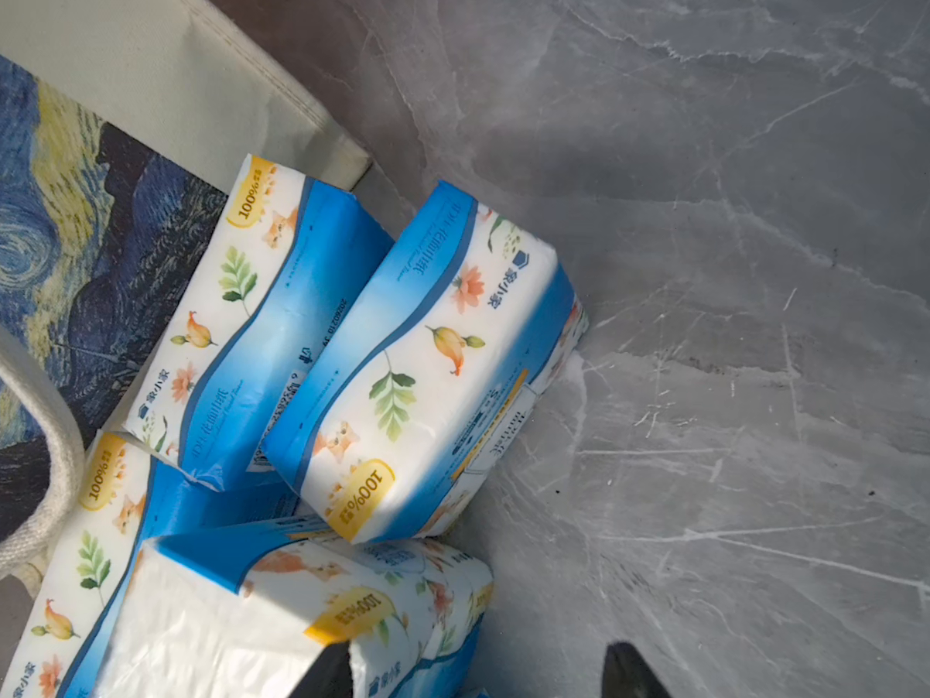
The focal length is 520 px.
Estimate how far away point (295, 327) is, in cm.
22.6
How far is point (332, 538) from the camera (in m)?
0.21
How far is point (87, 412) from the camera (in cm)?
27.3
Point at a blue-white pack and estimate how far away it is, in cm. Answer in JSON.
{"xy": [295, 249], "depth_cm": 22.6}
